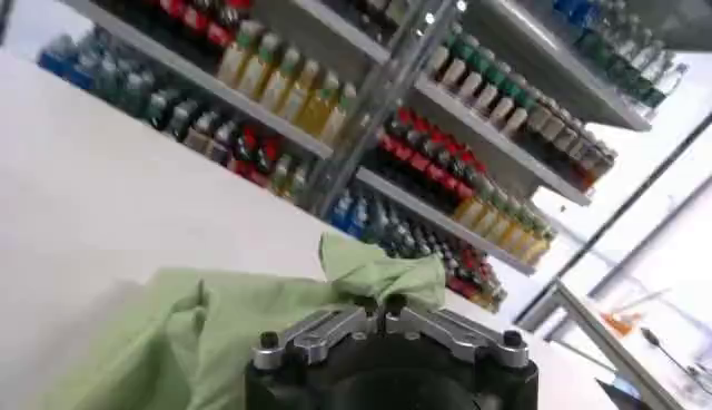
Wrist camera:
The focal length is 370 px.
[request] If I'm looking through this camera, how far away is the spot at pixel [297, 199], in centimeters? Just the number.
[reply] 131.6
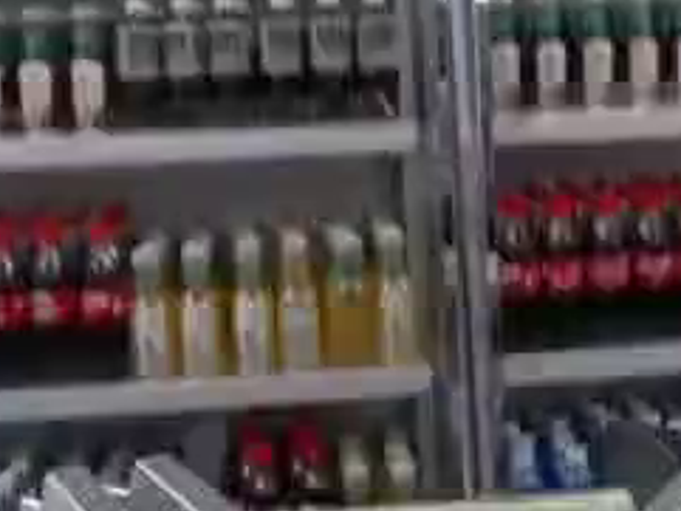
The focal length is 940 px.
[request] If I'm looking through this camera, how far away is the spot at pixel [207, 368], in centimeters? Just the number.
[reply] 138.1
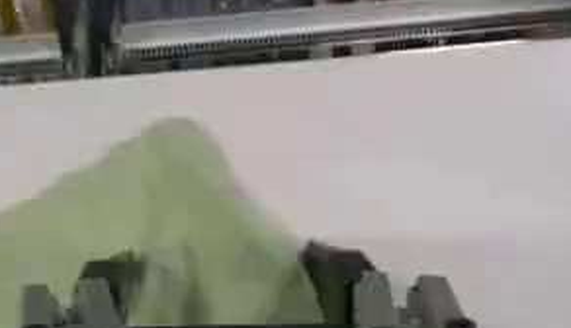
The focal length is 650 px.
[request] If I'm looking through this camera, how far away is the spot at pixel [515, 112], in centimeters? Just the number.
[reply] 29.8
